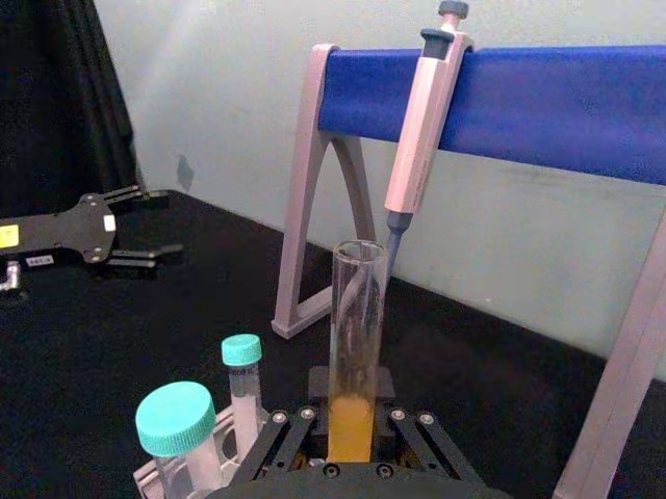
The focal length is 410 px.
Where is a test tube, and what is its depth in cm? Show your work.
Pixel: (356, 323)
Edge pixels: (330, 350), (379, 352)
Size in pixels = √((379 − 330)² + (352 − 350)²) = 49 px
Real size ≈ 1.6 cm
Depth = focal length × real size / size in pixels = 410 × 1.6 / 49 = 13.4 cm
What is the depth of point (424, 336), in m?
0.421
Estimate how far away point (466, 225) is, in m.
0.437
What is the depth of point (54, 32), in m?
0.811
